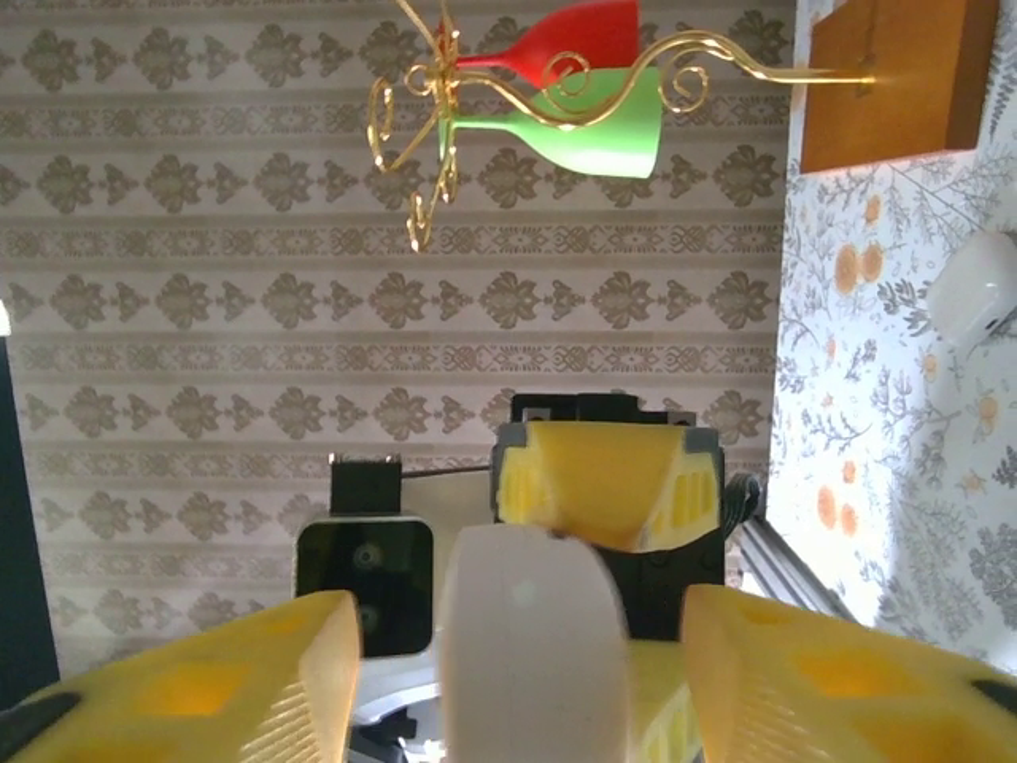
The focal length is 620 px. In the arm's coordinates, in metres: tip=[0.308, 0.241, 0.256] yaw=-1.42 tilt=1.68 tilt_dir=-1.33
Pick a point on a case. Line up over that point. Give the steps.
Case: pixel (533, 635)
Spot straight below the gripper: right of the picture
Error right in the picture ≈ -0.008 m
Error up in the picture ≈ -0.006 m
Picture right, in the arm's axes = (cos(yaw), sin(yaw)) = (cos(-1.42), sin(-1.42)) = (0.150, -0.989)
Picture up, in the arm's axes = (-sin(yaw), cos(yaw)) = (0.989, 0.150)
Move = error right · picture right + error up · picture up = -0.008 · (0.150, -0.989) + (-0.006) · (0.989, 0.150) = (-0.007, 0.007) m
New position = tip + move = (0.308, 0.241) + (-0.007, 0.007) = (0.301, 0.248) m
Distance to move = √((-0.007)² + 0.007²) = 0.010 m
Lined up to begin with (within 0.02 m)? 0.010 < 0.02, so yes
